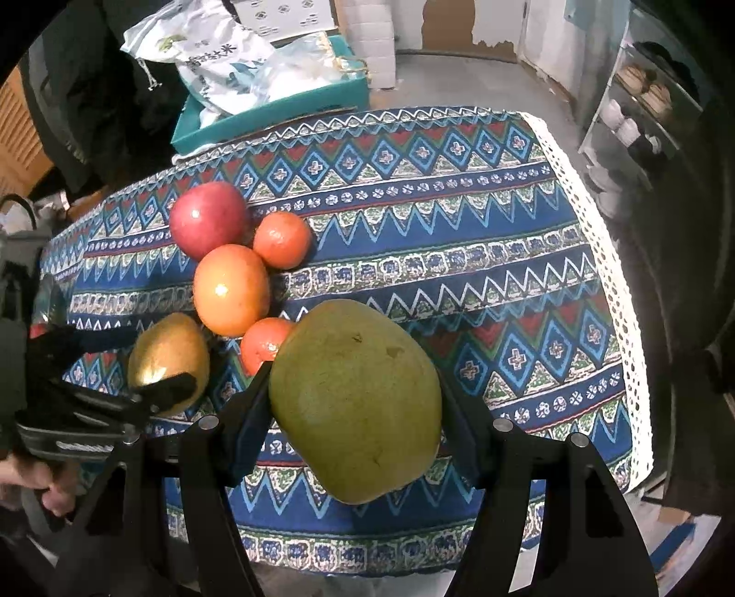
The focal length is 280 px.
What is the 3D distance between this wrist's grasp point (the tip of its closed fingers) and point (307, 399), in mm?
52

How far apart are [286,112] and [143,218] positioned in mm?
270

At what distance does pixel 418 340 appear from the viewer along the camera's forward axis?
0.643 ft

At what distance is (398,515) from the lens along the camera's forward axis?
0.450ft

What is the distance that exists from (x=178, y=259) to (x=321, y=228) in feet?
0.51

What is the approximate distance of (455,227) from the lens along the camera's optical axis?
0.22m

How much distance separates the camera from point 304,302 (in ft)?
0.72

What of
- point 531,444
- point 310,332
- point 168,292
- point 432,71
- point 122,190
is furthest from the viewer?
point 432,71

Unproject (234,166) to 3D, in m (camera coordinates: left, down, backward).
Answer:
(0.131, -0.142, -0.264)

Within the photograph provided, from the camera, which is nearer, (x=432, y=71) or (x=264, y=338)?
(x=264, y=338)

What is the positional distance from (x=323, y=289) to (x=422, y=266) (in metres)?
0.08

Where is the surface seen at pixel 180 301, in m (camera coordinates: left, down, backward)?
(0.166, 0.004, -0.233)

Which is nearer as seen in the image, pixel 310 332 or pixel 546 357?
pixel 310 332

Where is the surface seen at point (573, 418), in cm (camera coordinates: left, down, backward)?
(-15.5, 8.7, -14.4)

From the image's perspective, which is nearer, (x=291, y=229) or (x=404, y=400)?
(x=404, y=400)

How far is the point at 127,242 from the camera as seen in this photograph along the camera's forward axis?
0.854ft

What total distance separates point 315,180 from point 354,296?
0.416ft

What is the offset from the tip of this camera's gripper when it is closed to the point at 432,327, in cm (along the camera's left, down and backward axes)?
(-5.3, -1.5, -6.8)

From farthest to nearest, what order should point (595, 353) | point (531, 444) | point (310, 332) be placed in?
point (595, 353) > point (310, 332) > point (531, 444)

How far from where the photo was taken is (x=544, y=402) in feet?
0.51

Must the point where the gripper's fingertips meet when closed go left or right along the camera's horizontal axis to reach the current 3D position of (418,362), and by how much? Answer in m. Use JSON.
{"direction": "right", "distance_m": 0.020}

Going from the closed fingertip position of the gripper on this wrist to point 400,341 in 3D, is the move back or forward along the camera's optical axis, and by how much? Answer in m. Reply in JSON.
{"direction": "back", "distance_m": 0.037}

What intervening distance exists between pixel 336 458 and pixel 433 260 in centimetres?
17.5

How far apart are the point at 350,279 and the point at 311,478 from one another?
0.492 feet

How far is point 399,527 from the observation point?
13.1 cm

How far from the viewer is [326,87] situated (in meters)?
0.35

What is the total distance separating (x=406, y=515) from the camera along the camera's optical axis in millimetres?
137
